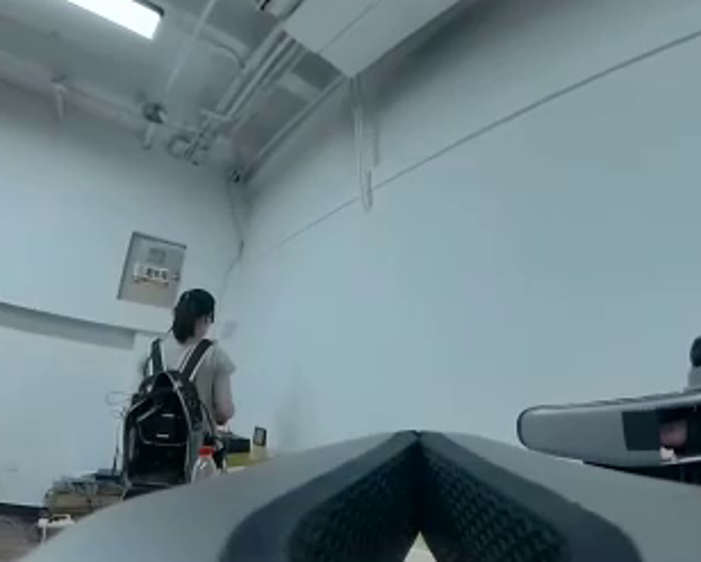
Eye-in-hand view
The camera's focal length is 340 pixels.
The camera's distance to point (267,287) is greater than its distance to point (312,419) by 0.74 metres.
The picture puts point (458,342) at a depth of 1.23 metres.
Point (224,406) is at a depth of 1.54 metres.
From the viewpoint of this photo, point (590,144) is 0.95 metres away.
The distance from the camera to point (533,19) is 1.22 metres.
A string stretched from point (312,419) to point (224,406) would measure 0.50 metres.
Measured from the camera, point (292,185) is 2.64 metres away.
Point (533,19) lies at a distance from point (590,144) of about 0.83 metres.
